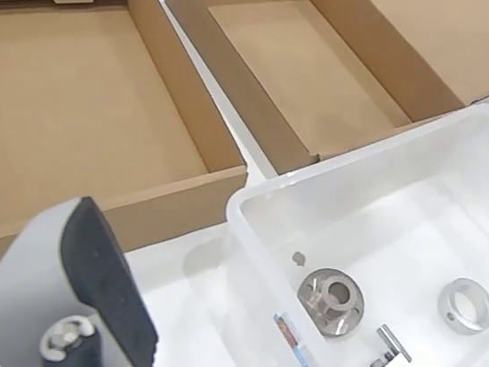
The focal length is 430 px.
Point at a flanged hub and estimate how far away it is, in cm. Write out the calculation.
Position in the image: (331, 299)
Edge pixels: (314, 271), (352, 330)
Apparent span = √((352 − 314)² + (330 − 271)²) = 70 px
Actual span ≈ 5.7 cm
Depth = focal length × actual span / apparent span = 430 × 5.7 / 70 = 35.0 cm
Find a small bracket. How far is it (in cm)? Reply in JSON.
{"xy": [386, 362], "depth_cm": 33.7}
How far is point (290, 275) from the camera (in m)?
0.36
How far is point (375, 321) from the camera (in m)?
0.36
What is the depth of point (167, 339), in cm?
30.1
